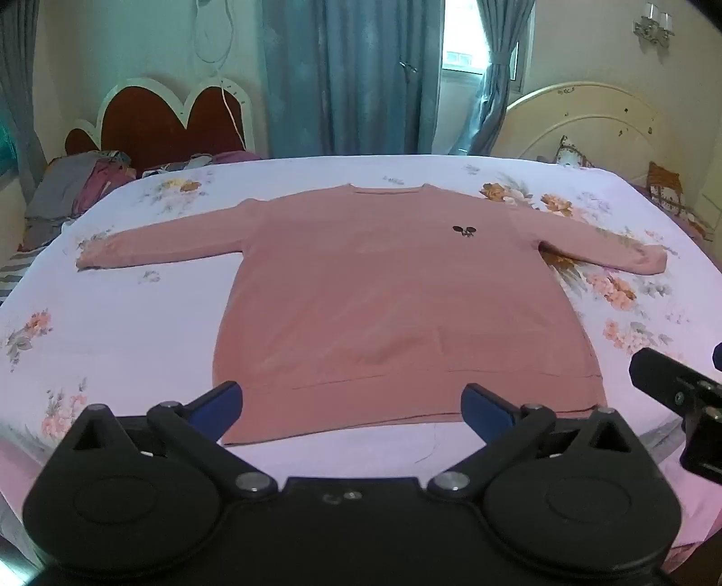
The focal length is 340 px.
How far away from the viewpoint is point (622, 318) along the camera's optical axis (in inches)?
16.11

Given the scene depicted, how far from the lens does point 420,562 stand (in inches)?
1.60

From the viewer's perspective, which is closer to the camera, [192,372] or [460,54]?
[192,372]

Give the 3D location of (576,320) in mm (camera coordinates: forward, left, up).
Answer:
(402, -321, -22)

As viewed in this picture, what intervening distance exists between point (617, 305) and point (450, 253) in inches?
12.07

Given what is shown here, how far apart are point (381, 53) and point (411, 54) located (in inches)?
5.53

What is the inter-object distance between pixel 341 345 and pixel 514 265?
1.036 feet

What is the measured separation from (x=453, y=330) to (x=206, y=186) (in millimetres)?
697

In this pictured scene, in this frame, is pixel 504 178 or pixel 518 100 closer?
pixel 504 178

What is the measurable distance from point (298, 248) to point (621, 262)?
2.052 ft

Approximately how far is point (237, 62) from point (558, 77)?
1713 mm

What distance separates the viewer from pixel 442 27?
42.53 inches

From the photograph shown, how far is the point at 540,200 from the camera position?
0.691 metres

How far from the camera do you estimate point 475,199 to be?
67.0 cm

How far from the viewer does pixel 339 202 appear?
2.139 feet

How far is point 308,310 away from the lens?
427 millimetres

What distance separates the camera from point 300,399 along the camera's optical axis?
0.332 meters

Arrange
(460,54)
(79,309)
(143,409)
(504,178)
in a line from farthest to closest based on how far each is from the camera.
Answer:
(460,54), (504,178), (79,309), (143,409)

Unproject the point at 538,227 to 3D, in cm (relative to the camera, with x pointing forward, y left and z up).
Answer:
(59.1, -37.5, 15.6)

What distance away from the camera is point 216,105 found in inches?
55.92

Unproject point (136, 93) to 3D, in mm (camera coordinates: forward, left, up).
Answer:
(1306, 1205, 1181)

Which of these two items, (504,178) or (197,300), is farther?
(504,178)

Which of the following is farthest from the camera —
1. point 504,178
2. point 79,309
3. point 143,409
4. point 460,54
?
point 460,54
